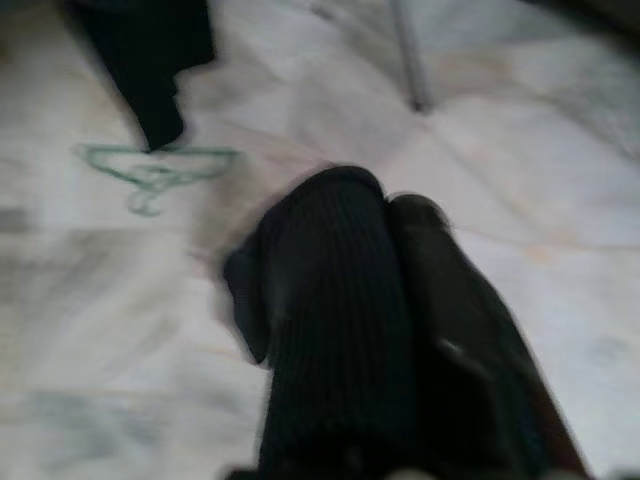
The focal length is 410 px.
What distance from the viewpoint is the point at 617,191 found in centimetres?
82.0

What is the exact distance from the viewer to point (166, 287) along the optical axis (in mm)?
805

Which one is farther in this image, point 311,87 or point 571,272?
point 311,87

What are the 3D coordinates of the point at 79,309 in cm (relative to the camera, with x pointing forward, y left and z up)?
(80.7, 47.9, -14.7)

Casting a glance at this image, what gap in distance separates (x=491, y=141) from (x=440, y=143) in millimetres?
108

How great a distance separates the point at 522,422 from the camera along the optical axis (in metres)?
0.081

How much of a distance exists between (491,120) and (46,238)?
3.250 feet

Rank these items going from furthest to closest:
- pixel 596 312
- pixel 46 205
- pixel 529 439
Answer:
pixel 46 205, pixel 596 312, pixel 529 439

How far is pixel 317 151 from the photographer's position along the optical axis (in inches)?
34.89

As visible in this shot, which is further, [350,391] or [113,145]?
[113,145]

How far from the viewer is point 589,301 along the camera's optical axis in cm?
76.2

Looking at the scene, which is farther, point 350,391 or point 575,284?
point 575,284

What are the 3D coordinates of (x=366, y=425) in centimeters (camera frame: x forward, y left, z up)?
(7.5, -0.8, -3.5)

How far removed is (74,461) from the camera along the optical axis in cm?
72.8

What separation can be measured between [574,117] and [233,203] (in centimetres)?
75.5

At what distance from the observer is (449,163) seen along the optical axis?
0.857 meters

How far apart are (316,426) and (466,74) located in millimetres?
1021

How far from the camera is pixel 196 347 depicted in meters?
0.760

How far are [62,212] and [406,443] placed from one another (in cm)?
99.5

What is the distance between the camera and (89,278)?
0.825 m

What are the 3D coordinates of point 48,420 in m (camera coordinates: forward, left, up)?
(0.757, 0.505, -0.343)

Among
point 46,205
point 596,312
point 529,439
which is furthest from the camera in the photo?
point 46,205

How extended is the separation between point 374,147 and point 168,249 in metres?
0.482
